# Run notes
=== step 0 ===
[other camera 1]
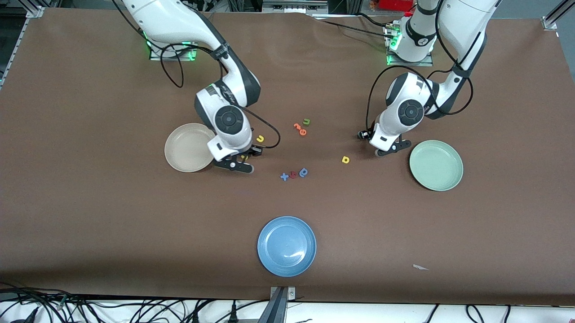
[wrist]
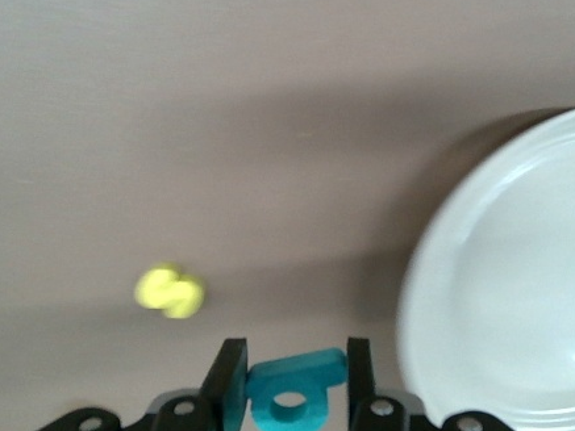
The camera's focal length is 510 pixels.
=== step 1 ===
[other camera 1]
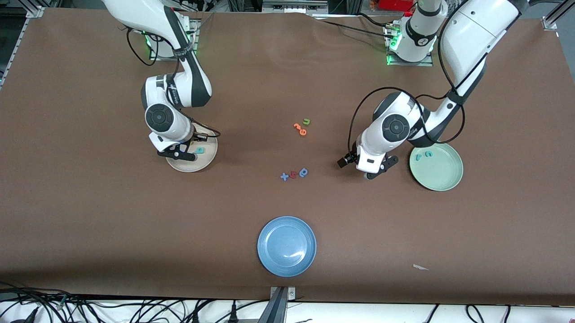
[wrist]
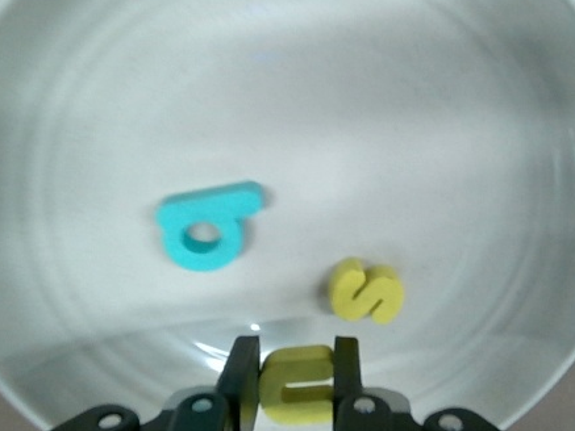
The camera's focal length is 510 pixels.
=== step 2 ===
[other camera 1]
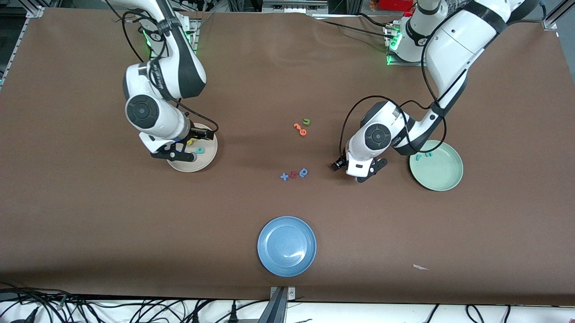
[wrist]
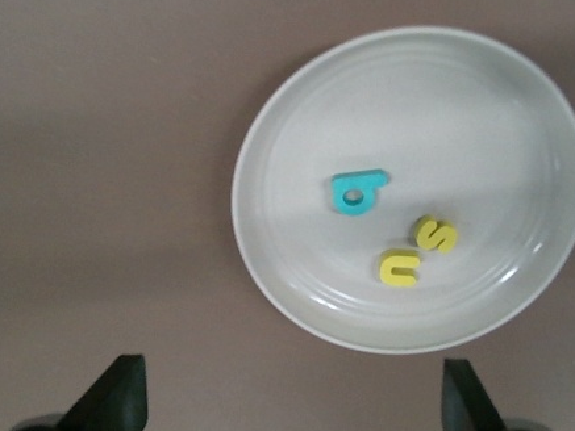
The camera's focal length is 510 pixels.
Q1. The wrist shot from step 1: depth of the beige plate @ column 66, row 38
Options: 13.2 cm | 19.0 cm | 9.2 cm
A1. 13.2 cm

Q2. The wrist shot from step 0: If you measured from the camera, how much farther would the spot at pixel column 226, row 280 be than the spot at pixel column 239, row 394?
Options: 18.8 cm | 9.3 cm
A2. 9.3 cm

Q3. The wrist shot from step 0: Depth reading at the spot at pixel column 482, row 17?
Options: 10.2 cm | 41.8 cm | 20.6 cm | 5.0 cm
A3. 20.6 cm

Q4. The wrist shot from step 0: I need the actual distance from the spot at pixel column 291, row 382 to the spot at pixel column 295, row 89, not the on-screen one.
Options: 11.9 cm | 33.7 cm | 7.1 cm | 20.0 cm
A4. 11.9 cm

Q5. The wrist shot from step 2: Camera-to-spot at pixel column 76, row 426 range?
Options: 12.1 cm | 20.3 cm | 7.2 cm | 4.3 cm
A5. 12.1 cm

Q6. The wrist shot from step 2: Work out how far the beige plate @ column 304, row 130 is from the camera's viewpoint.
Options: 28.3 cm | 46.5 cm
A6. 28.3 cm

